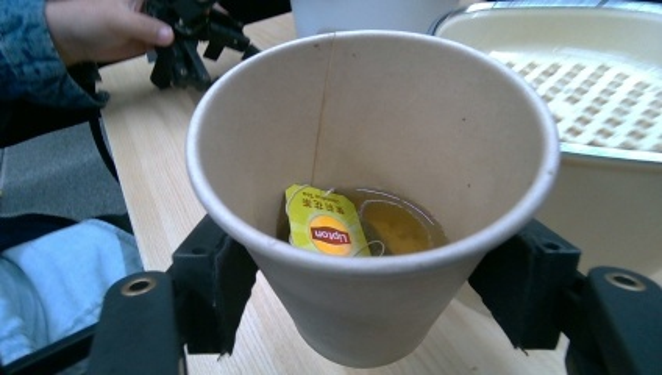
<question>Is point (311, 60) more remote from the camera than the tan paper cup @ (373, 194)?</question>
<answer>No.</answer>
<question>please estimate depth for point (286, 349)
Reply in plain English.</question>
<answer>In camera coordinates, point (286, 349) has a depth of 19.8 cm.</answer>
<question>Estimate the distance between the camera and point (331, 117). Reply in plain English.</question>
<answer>From where the picture was taken, point (331, 117) is about 10.8 cm away.</answer>
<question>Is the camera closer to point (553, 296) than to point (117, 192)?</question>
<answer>Yes.</answer>
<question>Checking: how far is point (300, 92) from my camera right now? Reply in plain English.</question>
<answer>The distance from the camera to point (300, 92) comes out to 9.5 cm.</answer>
